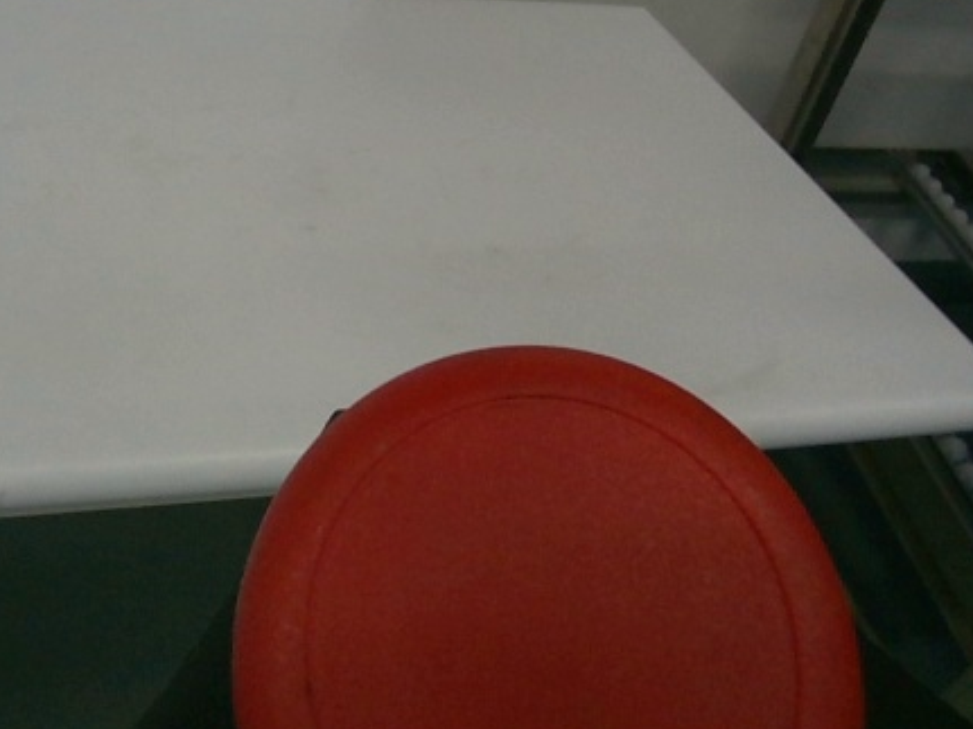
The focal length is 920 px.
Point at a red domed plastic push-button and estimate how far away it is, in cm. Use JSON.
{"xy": [531, 556], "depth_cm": 6.8}
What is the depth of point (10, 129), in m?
0.54
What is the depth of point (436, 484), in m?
0.07
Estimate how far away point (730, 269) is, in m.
0.54
